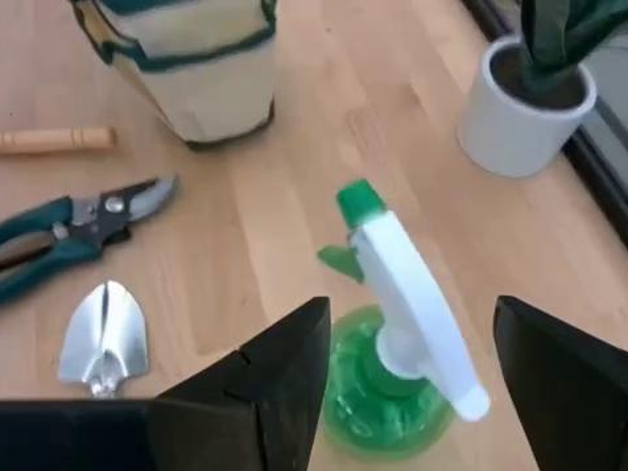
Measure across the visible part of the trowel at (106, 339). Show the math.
Real size: about 4.8 cm
Opposite edges: (65, 339), (145, 339)
Size in the image = 145 - 65 = 80 px
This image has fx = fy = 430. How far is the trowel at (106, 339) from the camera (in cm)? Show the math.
Depth = focal length * real size / size in the image = 430 * 4.8 / 80 = 25.8 cm
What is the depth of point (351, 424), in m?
0.221
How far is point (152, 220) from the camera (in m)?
0.317
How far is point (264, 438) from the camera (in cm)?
6.1
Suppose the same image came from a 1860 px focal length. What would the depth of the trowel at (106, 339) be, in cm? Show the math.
Depth = focal length * real size / size in the image = 1860 * 4.8 / 80 = 111.6 cm
